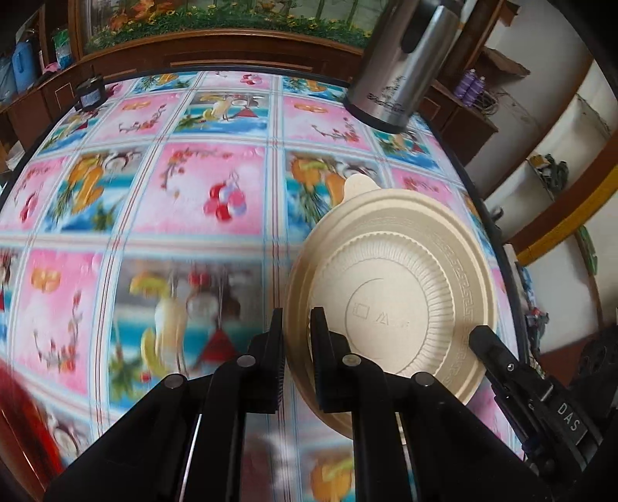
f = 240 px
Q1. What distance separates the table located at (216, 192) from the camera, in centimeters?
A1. 21.5 cm

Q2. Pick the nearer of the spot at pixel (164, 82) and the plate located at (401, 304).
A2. The plate located at (401, 304)

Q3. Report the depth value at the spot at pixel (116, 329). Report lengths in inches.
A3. 5.5 in

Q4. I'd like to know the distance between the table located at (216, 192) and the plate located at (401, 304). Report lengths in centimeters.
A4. 18.9 cm

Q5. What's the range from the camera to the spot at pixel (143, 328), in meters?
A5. 0.146 m

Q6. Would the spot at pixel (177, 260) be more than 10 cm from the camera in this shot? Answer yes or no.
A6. Yes

